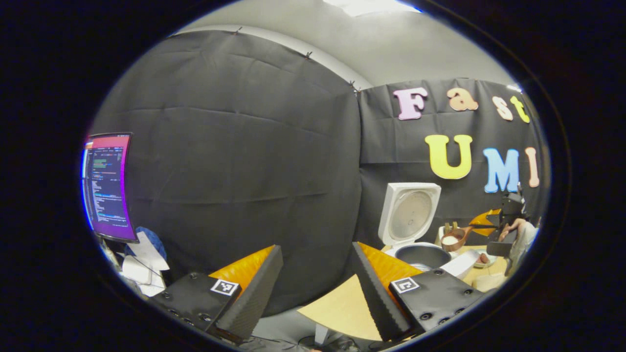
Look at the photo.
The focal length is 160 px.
[request] What's the distance from my viewpoint to the point at (191,130), in centimetres? Return JSON.
[reply] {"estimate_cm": 43.9}
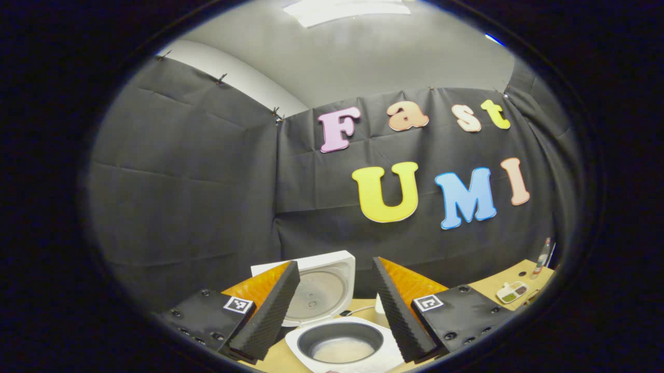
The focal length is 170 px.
[request] What's the distance from my viewpoint to the point at (339,237), in centimetres? Return JSON.
[reply] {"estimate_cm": 88.0}
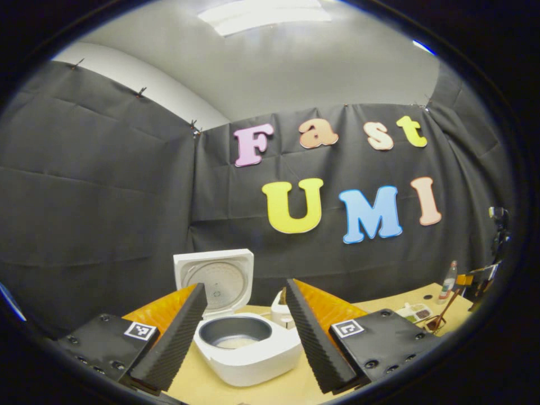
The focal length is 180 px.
[request] What's the distance from my viewpoint to the point at (243,93), in centimetres? Return JSON.
[reply] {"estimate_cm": 256.2}
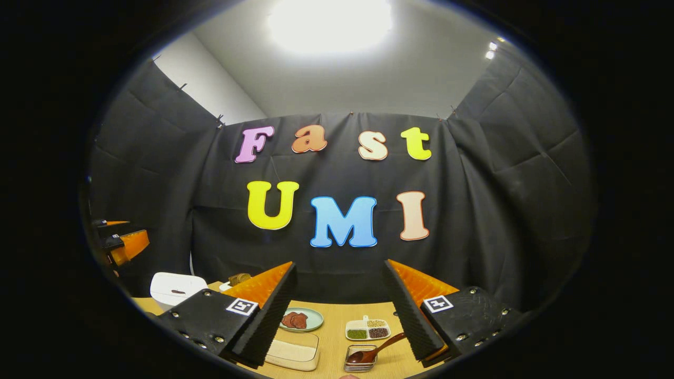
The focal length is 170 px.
[request] What's the distance from my viewpoint to the point at (365,225), in centimetres? Return JSON.
[reply] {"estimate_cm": 88.0}
